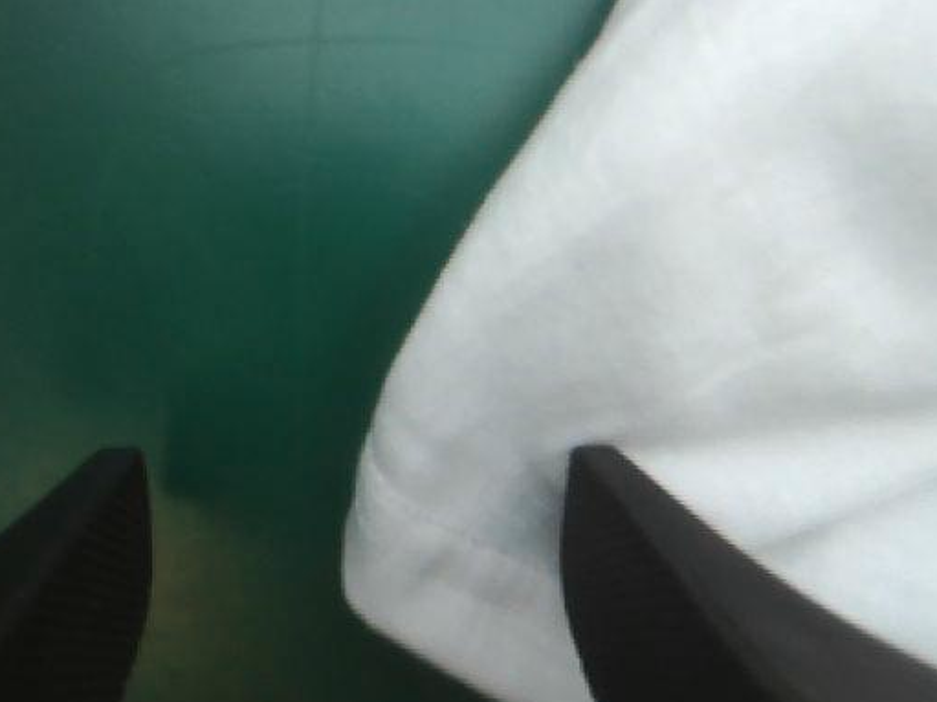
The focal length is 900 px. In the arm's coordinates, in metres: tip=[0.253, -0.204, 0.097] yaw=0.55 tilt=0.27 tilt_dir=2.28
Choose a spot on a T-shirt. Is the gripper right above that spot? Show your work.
T-shirt: pixel (692, 285)
Spot straight below the gripper: (367, 494)
Gap right in the picture ~ 0.041 m
Gap up in the picture ~ 0.029 m
Picture right, in the arm's axes = (cos(yaw), sin(yaw)) = (cos(0.55), sin(0.55)) = (0.853, 0.523)
Picture up, in the arm's axes = (-sin(yaw), cos(yaw)) = (-0.523, 0.853)
Move = gap right * picture right + gap up * picture up = 0.041 * (0.853, 0.523) + 0.029 * (-0.523, 0.853) = (0.020, 0.046) m
New position = tip + move = (0.253, -0.204) + (0.020, 0.046) = (0.273, -0.158) m
Length of the move = sqrt(0.020**2 + 0.046**2) = 0.050 m
Lined up (within 0.02 m)? 0.050 >= 0.02, so no
